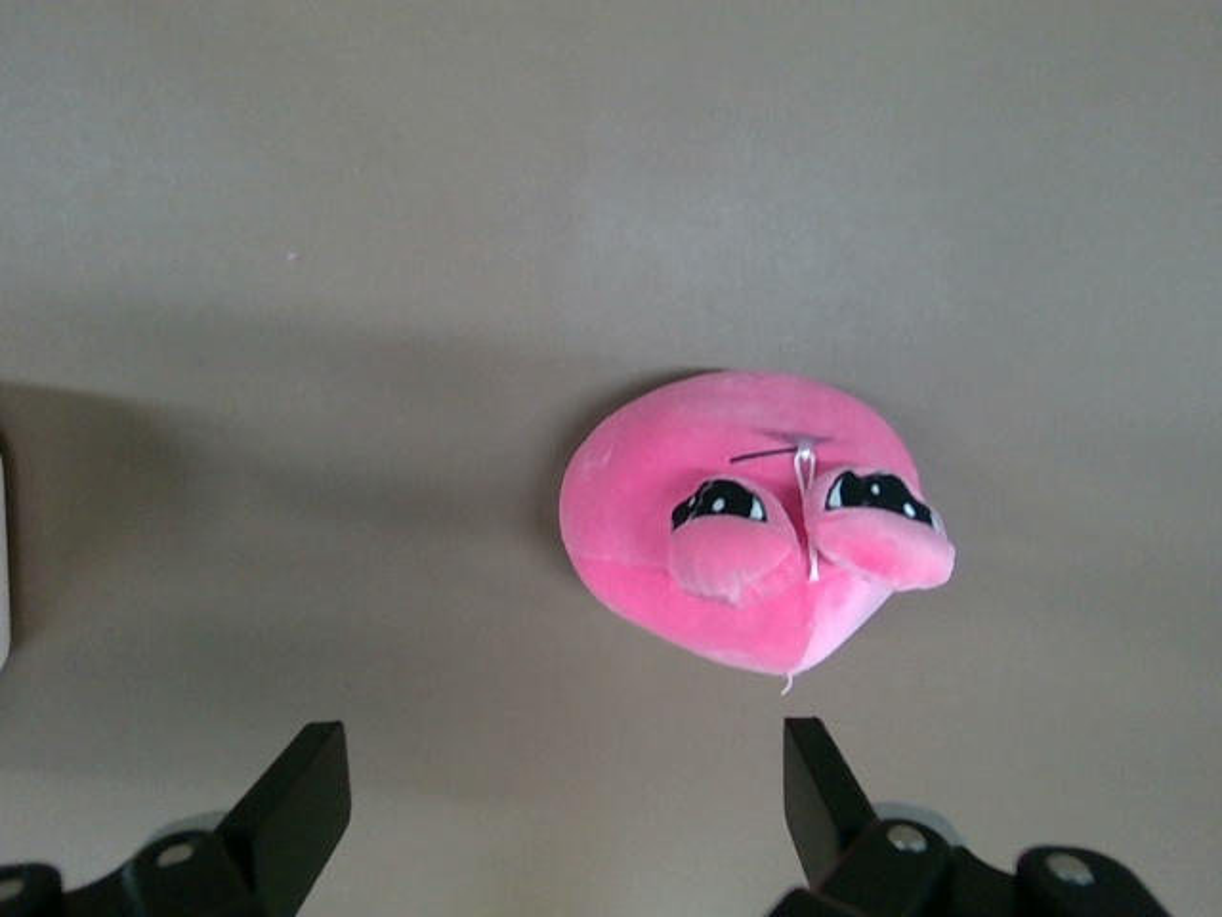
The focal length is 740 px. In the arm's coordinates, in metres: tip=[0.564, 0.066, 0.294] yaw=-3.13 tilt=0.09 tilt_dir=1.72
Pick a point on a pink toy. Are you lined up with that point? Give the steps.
Pink toy: pixel (745, 511)
Spot straight below the gripper: (583, 492)
Offset right in the picture ~ 0.064 m
Offset up in the picture ~ 0.014 m (measured in the arm's xy plane; from this camera angle, the point appears below the landing spot)
Picture right, in the arm's axes = (cos(yaw), sin(yaw)) = (cos(-3.13), sin(-3.13)) = (-1.000, -0.012)
Picture up, in the arm's axes = (-sin(yaw), cos(yaw)) = (0.012, -1.000)
Move = offset right * picture right + offset up * picture up = 0.064 * (-1.000, -0.012) + 0.014 * (0.012, -1.000) = (-0.064, -0.015) m
Goal = tip + move = (0.564, 0.066) + (-0.064, -0.015) = (0.500, 0.051) m
Length of the move = sqrt((-0.064)**2 + (-0.015)**2) = 0.066 m
Lined up (within 0.02 m)? 0.066 >= 0.02, so no
